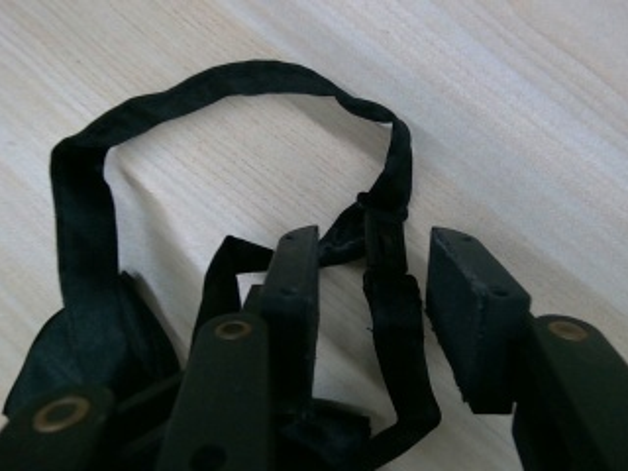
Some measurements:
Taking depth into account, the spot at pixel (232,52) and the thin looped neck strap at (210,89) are 1.4 centimetres apart.
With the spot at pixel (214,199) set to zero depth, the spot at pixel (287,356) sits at -5.6 centimetres.
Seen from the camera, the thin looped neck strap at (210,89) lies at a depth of 12.7 centimetres.
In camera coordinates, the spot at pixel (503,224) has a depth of 11.9 centimetres.
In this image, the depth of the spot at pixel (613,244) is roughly 11.5 centimetres.
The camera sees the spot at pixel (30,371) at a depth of 11.2 centimetres.
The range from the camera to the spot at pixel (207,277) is 10.2 centimetres.
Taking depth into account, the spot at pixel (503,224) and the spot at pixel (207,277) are 8.2 centimetres apart.
